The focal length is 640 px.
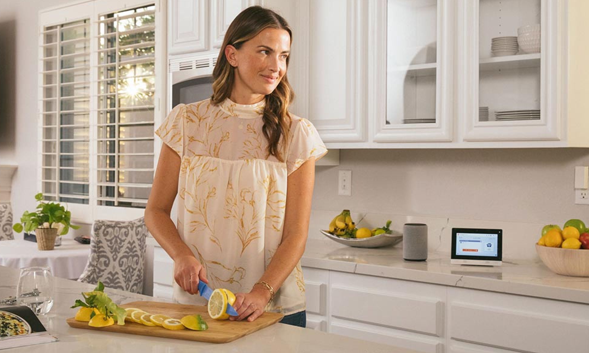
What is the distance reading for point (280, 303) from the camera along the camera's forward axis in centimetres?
171

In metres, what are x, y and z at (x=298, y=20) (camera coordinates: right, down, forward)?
(0.02, -0.75, 3.08)

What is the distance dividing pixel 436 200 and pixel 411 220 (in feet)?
0.50

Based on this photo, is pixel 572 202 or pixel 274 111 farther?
pixel 572 202

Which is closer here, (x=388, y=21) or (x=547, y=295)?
(x=547, y=295)

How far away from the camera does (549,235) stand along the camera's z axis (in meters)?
2.30

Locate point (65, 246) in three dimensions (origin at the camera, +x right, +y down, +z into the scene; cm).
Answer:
(-147, 45, 409)

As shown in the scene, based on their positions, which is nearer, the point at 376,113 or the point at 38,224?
the point at 376,113

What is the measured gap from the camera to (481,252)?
2.48 metres

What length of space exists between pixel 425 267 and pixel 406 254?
0.16m

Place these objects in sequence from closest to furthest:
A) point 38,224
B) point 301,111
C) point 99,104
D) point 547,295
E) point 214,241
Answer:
point 214,241 < point 547,295 < point 301,111 < point 38,224 < point 99,104

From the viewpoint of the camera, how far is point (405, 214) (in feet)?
10.1

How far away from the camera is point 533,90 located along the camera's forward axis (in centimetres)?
241

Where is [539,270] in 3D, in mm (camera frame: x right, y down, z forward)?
(920, 355, 2406)

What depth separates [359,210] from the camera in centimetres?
324

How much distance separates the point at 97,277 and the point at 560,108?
2376mm

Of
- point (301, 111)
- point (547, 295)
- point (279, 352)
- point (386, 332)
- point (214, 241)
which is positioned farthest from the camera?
point (301, 111)

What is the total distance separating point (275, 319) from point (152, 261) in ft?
9.60

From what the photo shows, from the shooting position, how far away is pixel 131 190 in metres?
4.33

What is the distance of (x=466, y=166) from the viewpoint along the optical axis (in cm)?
289

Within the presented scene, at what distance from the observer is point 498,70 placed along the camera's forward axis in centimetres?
251

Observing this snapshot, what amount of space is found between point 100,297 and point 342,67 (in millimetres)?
1835

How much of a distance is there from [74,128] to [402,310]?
10.7ft
